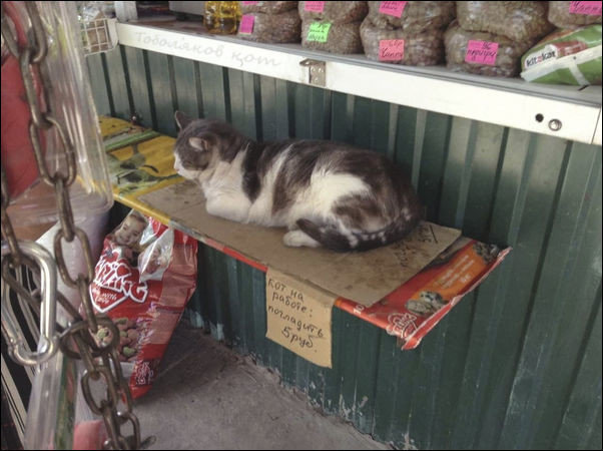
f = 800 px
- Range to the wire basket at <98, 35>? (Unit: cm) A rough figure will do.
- About 214cm.
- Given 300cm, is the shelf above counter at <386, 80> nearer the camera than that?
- Yes.
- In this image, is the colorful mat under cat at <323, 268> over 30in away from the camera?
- Yes.
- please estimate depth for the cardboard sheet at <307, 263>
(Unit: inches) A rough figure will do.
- About 63in.
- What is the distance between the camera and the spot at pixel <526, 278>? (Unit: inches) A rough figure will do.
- About 64in.
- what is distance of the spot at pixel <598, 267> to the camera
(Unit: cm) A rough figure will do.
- About 152cm.
